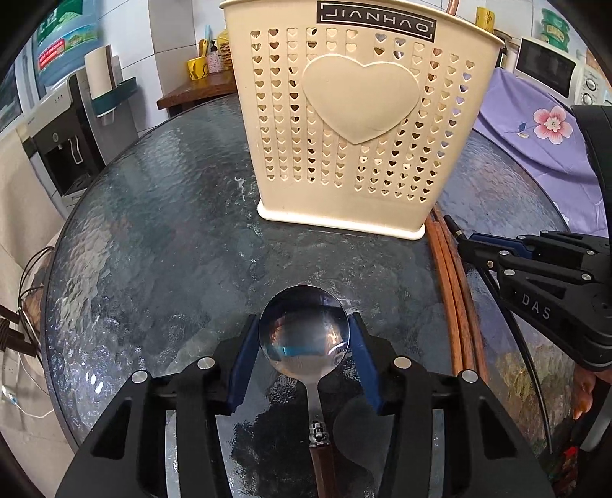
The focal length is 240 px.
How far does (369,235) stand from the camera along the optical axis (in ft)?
0.558

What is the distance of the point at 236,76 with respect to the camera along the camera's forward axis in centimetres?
9.1

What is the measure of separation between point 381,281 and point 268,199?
0.097 meters

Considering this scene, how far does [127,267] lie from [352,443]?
0.658 ft

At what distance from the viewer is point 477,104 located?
2.96 inches

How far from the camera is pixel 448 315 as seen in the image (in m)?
0.126

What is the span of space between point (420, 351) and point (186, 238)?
18.4cm

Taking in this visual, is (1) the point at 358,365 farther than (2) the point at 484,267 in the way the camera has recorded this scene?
No

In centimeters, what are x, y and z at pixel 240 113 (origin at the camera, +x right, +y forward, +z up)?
(-11.2, 33.8, 24.7)

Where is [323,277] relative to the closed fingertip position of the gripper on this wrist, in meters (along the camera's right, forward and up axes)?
(0.011, 0.018, 0.022)

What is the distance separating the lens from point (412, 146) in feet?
0.359

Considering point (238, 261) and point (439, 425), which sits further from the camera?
point (238, 261)

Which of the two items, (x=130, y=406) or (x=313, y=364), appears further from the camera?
(x=313, y=364)

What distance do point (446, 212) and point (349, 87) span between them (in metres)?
0.155

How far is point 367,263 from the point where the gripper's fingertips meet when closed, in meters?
0.057

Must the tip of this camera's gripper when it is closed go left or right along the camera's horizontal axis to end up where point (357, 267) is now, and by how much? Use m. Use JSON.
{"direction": "right", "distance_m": 0.034}

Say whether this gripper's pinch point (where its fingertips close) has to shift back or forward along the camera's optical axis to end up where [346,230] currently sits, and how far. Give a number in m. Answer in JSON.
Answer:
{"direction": "forward", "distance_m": 0.043}

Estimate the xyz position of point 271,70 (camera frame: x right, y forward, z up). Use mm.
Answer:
(-17, 87, 91)

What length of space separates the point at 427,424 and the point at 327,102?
0.438 feet

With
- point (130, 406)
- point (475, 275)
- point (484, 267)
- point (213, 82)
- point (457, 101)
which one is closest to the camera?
point (130, 406)

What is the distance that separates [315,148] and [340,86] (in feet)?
0.132

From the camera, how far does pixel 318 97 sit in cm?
9.6

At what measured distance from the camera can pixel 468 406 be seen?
0.152ft

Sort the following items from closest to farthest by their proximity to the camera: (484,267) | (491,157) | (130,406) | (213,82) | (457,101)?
(130,406)
(457,101)
(484,267)
(491,157)
(213,82)

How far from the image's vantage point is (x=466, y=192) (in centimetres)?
21.3

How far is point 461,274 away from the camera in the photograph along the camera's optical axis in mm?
142

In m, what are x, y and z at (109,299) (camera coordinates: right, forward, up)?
(-0.153, 0.134, -0.033)
